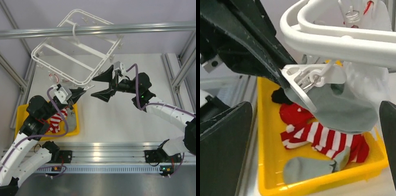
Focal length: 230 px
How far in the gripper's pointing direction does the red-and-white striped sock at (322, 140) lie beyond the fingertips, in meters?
around 0.147 metres
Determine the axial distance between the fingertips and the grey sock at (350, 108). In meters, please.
around 0.022 metres
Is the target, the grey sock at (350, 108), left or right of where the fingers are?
right
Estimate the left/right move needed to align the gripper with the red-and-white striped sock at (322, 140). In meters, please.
0.008 metres to the right
